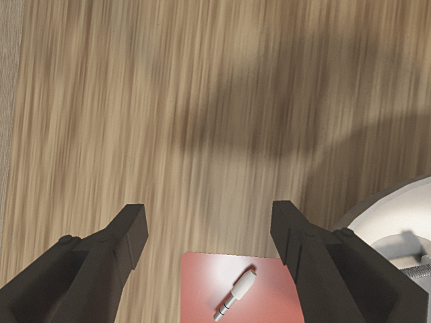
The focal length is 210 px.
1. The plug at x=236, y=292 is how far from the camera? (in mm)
The camera is separated from the plug at x=236, y=292 by 184 millimeters.
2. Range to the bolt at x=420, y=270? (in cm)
The bolt at x=420, y=270 is at a depth of 15.8 centimeters.
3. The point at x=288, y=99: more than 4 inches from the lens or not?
yes
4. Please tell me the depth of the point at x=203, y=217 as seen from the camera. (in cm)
From where the picture was taken, the point at x=203, y=217 is about 19.9 centimeters away.
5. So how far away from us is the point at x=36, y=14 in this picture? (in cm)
The point at x=36, y=14 lies at roughly 22.6 centimeters from the camera.
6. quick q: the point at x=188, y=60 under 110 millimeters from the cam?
no
